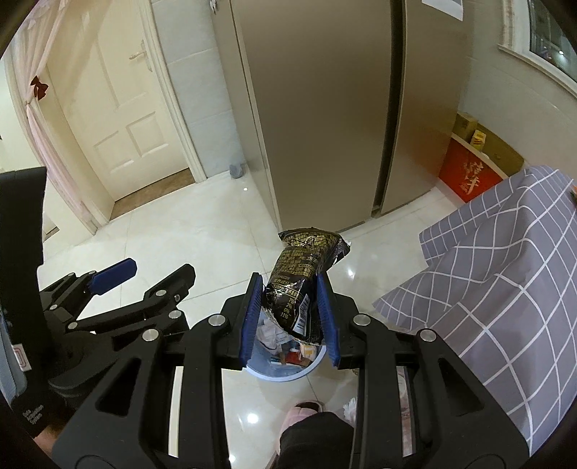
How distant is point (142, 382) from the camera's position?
0.135ft

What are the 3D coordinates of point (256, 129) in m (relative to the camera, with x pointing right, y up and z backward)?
(-0.091, 0.257, -0.573)

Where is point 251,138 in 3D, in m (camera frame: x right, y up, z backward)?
(-0.132, 0.291, -0.729)

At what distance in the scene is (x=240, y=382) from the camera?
604 mm

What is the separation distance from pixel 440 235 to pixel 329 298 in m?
0.40

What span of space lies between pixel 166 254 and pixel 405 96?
123.8 cm

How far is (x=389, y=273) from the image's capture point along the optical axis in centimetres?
82.6

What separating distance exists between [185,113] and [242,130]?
44.0 cm

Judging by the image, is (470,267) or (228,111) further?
(228,111)

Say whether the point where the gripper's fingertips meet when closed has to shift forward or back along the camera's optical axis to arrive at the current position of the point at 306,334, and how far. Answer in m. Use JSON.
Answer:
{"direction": "back", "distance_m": 0.026}

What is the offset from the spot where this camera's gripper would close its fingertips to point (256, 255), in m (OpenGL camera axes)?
(-0.148, -0.106, -0.830)

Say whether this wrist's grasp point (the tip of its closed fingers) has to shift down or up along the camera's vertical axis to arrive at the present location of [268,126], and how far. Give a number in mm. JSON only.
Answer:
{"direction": "up", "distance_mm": 278}

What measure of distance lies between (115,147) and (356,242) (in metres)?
1.66

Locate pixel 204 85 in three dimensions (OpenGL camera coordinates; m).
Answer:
(-0.457, 0.733, -0.966)

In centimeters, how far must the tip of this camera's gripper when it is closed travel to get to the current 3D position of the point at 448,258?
23.4

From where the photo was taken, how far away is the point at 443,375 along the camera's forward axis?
48mm

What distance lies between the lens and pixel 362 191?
0.83m

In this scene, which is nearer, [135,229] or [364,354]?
[364,354]

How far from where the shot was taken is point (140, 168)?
133.9cm

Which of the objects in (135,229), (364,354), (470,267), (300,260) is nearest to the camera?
(364,354)

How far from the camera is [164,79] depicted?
0.84 m

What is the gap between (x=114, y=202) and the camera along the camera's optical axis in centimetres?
139.9

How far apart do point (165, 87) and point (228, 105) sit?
38.4 cm

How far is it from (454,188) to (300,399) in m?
1.32

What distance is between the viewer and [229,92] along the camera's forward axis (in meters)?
0.97

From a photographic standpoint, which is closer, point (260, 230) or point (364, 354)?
point (364, 354)

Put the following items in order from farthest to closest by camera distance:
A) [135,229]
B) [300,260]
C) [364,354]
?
[135,229] → [300,260] → [364,354]
